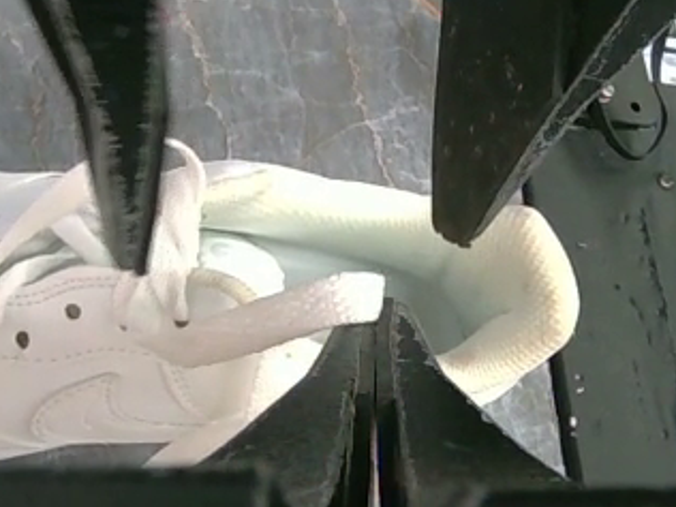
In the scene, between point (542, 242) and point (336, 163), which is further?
point (336, 163)

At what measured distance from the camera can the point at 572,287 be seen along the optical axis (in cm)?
22.6

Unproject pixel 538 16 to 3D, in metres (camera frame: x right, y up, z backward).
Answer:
(0.033, 0.039, -0.135)

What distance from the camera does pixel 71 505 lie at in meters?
0.03

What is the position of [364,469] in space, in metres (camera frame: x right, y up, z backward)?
(0.003, -0.021, -0.081)

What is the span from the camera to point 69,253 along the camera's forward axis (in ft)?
0.68

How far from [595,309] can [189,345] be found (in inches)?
9.42

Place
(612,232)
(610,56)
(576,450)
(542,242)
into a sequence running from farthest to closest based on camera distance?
(612,232), (576,450), (542,242), (610,56)

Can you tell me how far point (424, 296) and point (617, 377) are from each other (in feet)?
0.42

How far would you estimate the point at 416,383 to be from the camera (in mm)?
107

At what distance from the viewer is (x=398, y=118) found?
1.235ft

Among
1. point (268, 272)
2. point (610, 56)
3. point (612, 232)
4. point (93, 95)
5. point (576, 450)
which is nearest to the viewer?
point (93, 95)

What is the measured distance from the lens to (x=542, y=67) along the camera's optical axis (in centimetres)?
13.6

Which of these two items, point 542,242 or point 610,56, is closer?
point 610,56

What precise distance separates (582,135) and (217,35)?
0.601 ft

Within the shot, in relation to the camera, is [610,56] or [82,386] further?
[82,386]

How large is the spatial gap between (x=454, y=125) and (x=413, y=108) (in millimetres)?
222

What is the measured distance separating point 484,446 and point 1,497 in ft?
0.20

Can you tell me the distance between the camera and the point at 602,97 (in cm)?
40.7

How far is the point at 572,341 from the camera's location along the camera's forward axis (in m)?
0.36

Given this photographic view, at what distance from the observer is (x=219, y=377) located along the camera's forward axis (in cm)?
20.7

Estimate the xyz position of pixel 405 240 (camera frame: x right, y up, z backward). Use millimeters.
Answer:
(21, 4, -258)

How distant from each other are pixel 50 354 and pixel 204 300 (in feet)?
0.14
